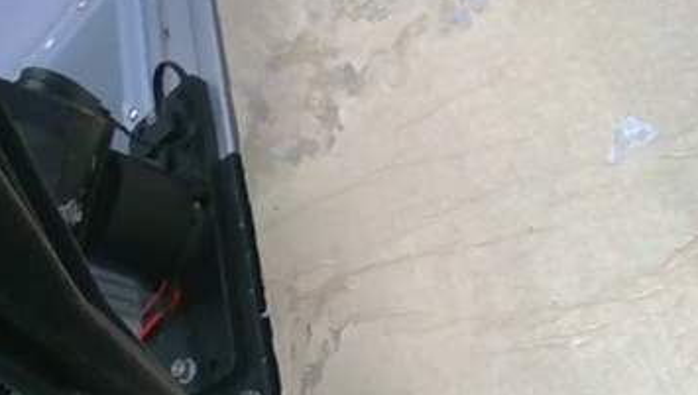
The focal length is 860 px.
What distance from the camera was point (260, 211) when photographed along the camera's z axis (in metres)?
0.450

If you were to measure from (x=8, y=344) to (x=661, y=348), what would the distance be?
0.728 feet

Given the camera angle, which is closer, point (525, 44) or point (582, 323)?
point (582, 323)

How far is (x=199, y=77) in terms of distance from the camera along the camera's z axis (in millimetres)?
519

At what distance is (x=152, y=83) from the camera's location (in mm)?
558

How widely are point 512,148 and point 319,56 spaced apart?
5.50 inches

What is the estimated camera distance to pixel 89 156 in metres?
0.386

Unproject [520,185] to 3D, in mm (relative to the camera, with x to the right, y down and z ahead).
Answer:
(63, -3, 348)

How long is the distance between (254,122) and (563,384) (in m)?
0.238

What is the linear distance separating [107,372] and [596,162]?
229mm

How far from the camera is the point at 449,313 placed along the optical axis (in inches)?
13.74

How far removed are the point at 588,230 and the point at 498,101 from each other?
0.073 metres

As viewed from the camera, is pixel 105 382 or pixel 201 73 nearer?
pixel 105 382

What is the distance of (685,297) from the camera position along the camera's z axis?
0.957ft

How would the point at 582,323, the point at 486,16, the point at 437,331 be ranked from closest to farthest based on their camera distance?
the point at 582,323, the point at 437,331, the point at 486,16

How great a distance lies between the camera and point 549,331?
1.043ft

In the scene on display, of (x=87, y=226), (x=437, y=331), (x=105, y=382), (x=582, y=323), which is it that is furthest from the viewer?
(x=87, y=226)

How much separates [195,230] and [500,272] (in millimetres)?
178

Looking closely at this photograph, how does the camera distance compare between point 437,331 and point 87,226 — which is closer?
point 437,331

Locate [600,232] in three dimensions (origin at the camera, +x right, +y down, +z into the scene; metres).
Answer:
(0.085, 0.014, 0.319)

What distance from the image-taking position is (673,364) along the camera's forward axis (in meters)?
0.286

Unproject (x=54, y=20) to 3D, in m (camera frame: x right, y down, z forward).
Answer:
(-0.246, -0.149, 0.707)

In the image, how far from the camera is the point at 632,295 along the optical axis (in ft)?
0.993
